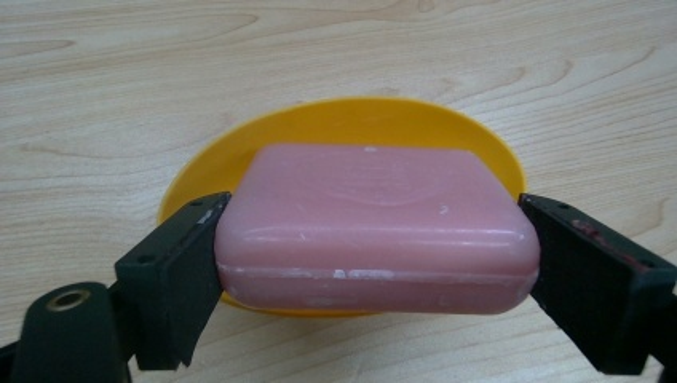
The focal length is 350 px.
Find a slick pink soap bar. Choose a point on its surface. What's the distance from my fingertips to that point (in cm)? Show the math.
Where the fingertips would meet: pixel (368, 214), depth ≈ 11.4 cm
Slick pink soap bar: pixel (363, 227), depth ≈ 7.5 cm
Ahead = object depth - fingertip depth = 7.5 - 11.4 = -3.9 cm
Right of the fingertips ≈ -0.4 cm
Down from the fingertips ≈ 0.0 cm
Total distance = sqrt(ahead^2 + right^2 + down^2) = sqrt((-3.9)^2 + (-0.4)^2 + 0.0^2) = 3.9 cm
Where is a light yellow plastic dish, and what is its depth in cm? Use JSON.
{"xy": [387, 122], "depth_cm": 13.6}
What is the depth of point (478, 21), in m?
0.221
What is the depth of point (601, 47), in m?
0.226
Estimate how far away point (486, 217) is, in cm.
7.9
